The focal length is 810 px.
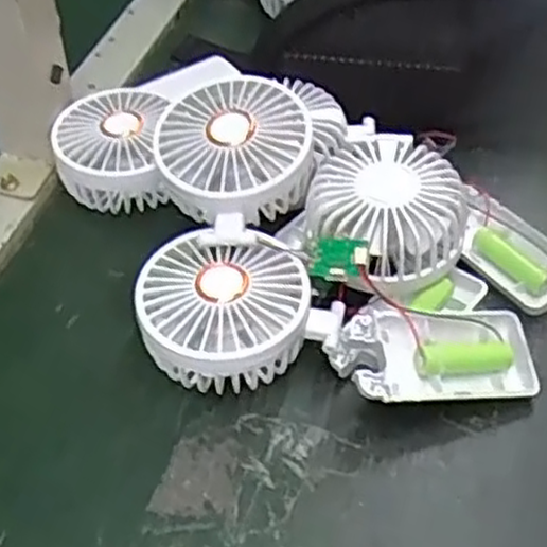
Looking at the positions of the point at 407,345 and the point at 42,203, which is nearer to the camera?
the point at 407,345

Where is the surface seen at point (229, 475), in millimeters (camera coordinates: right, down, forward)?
(-21, 95, 388)

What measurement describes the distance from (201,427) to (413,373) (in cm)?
10.7

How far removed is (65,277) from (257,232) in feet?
0.419

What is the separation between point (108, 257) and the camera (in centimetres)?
48.4

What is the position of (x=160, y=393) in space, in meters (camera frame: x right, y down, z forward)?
(-0.058, 0.061, 0.417)

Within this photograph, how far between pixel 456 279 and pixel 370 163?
79mm

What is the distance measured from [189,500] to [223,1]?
43.4 cm

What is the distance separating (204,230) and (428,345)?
130 millimetres

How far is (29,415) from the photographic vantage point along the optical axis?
1.349ft

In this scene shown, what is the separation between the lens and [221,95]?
0.460 metres

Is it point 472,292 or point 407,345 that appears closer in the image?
point 407,345

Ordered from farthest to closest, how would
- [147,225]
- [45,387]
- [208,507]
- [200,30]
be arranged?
1. [200,30]
2. [147,225]
3. [45,387]
4. [208,507]

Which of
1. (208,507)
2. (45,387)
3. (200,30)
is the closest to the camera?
(208,507)

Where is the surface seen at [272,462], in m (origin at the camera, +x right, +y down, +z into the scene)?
(0.000, 0.090, 0.391)

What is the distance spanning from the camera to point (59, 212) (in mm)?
511

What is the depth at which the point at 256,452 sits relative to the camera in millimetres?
396

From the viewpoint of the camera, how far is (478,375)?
406 mm

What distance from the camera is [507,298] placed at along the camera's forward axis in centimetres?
44.7

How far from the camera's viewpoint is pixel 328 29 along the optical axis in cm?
52.4

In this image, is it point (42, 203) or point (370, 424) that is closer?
point (370, 424)

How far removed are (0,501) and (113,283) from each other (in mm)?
139

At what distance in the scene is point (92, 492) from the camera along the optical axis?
38.1cm
